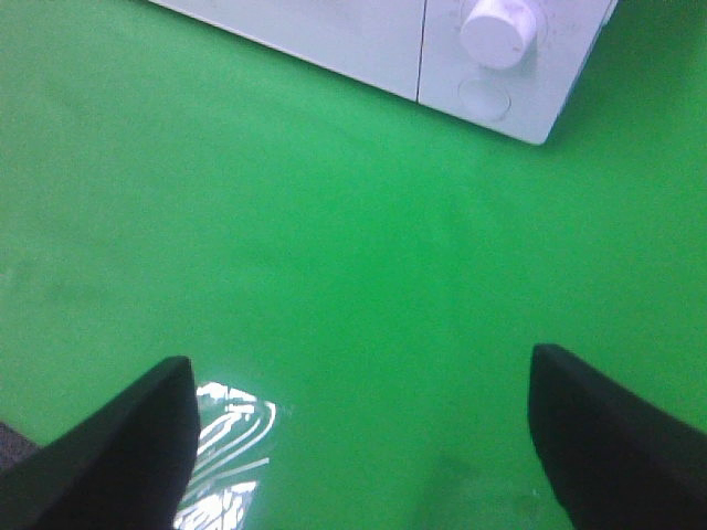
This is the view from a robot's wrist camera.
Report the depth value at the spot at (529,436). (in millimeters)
It's about 114 millimeters away.

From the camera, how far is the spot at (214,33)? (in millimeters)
Roughly 458 millimeters from the viewpoint.

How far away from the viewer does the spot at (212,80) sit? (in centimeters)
I'd say 43.6 centimeters.

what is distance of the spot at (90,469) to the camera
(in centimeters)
I'd estimate 7.8 centimeters.

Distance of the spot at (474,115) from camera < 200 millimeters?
no

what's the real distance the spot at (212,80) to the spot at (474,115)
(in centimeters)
Straight line: 21.2 centimeters.

